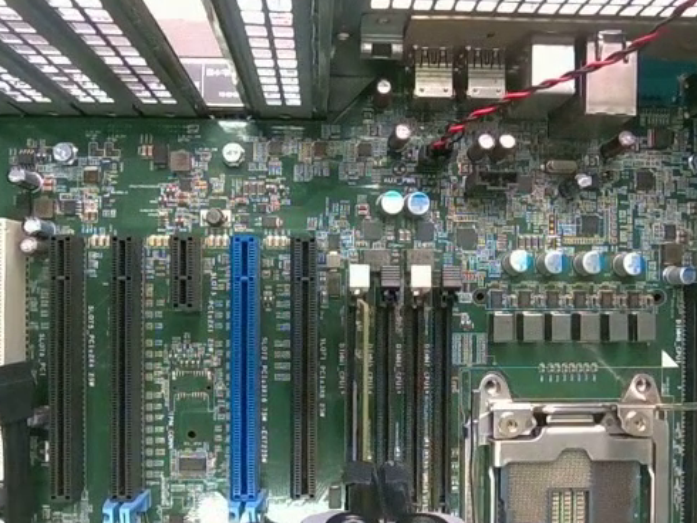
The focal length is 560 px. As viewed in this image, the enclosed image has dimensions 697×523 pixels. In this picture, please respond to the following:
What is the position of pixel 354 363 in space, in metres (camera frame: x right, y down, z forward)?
(0.002, 0.036, 0.198)

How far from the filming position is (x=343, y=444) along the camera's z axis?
0.650 ft

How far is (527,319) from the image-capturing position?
0.649 feet

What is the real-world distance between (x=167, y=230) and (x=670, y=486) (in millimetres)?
207

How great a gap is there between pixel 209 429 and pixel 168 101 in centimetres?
11.4

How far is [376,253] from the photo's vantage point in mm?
200

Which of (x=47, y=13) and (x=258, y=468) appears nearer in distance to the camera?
(x=47, y=13)

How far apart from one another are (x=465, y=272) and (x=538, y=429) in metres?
0.06

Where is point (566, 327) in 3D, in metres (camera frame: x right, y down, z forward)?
(0.078, 0.024, 0.198)

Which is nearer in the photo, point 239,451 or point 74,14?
point 74,14

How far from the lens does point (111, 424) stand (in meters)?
0.19

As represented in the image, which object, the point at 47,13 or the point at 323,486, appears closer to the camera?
the point at 47,13

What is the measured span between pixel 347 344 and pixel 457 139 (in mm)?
79

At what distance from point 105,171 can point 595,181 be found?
0.18m

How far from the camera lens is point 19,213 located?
19.6 cm

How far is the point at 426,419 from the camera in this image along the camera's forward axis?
198mm

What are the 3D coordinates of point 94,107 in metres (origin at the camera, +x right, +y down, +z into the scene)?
(-0.086, -0.052, 0.192)

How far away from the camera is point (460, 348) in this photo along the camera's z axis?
20.2 centimetres

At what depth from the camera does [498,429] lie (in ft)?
0.64

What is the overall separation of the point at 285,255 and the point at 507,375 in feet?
0.30

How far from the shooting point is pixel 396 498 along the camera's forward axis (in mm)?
120
